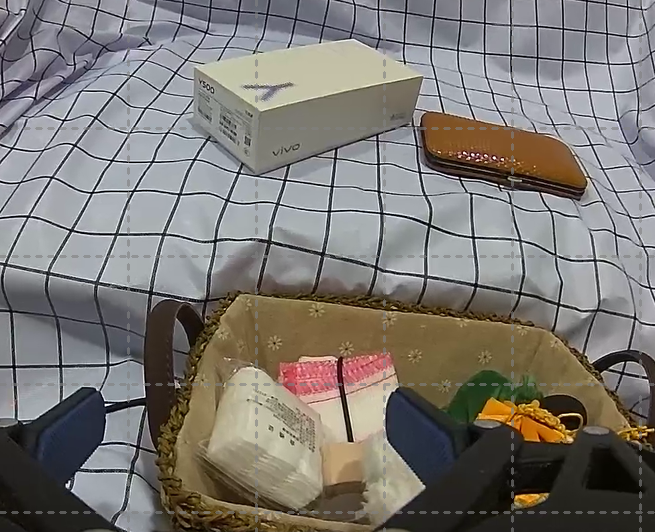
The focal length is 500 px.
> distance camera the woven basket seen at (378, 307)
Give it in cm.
From the look of it, the woven basket seen at (378, 307) is 31.5 cm from the camera.
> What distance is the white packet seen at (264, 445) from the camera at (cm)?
The distance between the lens and the white packet seen at (264, 445) is 19.6 cm.
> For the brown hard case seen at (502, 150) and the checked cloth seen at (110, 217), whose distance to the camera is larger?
Between the brown hard case seen at (502, 150) and the checked cloth seen at (110, 217), the object deeper in the scene is the brown hard case.
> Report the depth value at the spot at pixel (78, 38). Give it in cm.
The spot at pixel (78, 38) lies at roughly 44.6 cm from the camera.
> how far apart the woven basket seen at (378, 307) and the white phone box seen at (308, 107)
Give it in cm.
The 3D distance between the woven basket seen at (378, 307) and the white phone box seen at (308, 107) comes to 15.3 cm.
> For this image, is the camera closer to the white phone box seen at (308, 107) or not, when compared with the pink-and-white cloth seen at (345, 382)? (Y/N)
N
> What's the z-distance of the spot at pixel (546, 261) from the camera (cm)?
In this image, the depth of the spot at pixel (546, 261) is roughly 33.6 cm.
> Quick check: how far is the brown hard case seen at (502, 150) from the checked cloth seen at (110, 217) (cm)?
In the real scene, the brown hard case seen at (502, 150) and the checked cloth seen at (110, 217) are separated by 32.1 cm, point to point.
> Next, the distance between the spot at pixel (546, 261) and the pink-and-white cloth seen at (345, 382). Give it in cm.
In the real scene, the spot at pixel (546, 261) and the pink-and-white cloth seen at (345, 382) are separated by 17.3 cm, point to point.
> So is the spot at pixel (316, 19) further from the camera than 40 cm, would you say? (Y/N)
Y
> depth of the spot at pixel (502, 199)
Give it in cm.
The spot at pixel (502, 199) lies at roughly 36.6 cm from the camera.
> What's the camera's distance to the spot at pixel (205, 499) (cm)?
Relative to the camera, the spot at pixel (205, 499) sits at a depth of 15.3 cm.
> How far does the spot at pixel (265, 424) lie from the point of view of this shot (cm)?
The z-distance from the camera to the spot at pixel (265, 424) is 20.5 cm.
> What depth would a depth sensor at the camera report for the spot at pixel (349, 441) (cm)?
The depth at the spot at pixel (349, 441) is 25.5 cm.
